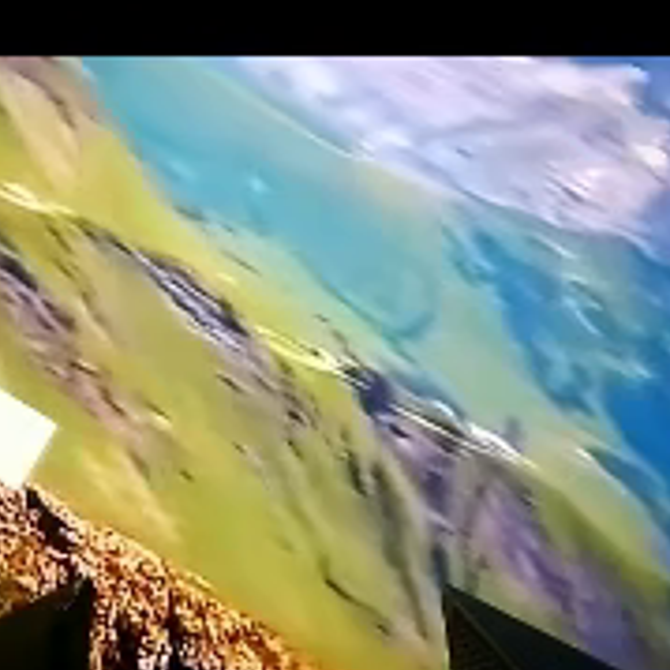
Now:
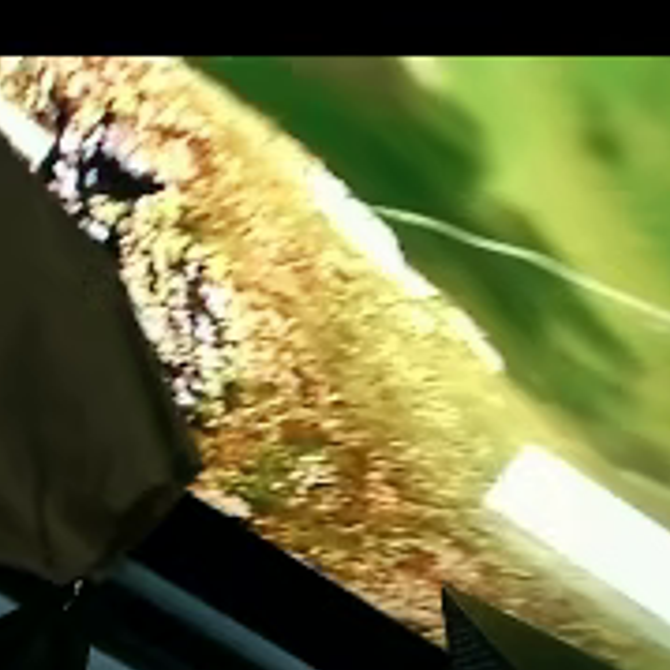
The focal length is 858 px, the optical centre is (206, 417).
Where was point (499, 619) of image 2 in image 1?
on the gripper
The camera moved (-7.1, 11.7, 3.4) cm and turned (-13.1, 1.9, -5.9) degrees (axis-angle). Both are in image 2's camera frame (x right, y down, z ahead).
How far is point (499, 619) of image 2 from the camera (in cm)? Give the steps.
Same point in image 1: it moves with the camera, so can't triangulate
Estimated depth ≈ 16.7 cm
